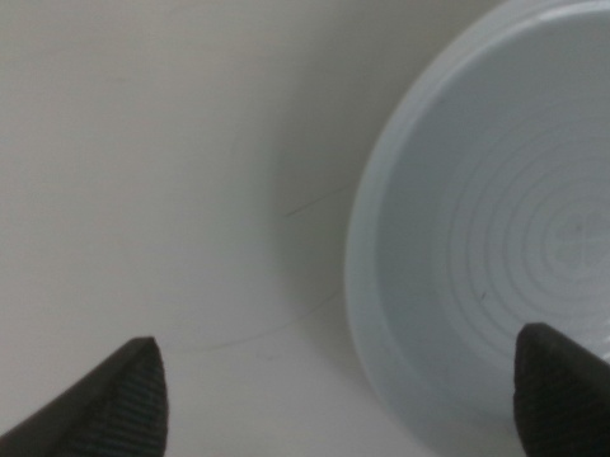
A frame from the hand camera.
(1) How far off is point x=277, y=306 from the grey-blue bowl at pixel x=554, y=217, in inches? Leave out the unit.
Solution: 3.9
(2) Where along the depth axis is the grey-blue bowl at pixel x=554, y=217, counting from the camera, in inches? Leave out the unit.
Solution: 7.7
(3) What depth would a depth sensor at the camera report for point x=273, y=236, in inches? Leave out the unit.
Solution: 7.5
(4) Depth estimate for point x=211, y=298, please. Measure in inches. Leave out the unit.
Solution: 7.6
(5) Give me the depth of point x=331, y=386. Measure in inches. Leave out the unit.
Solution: 8.1
